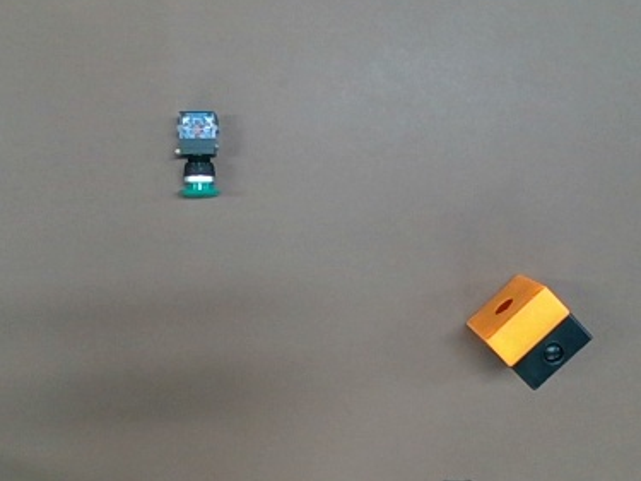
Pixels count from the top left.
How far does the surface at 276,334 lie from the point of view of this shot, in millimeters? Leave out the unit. 658
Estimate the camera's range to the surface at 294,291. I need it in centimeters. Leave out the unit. 65.4
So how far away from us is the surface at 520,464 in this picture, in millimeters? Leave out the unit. 682
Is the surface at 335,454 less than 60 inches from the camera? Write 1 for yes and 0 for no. 1
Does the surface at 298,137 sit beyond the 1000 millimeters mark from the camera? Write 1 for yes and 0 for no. 0
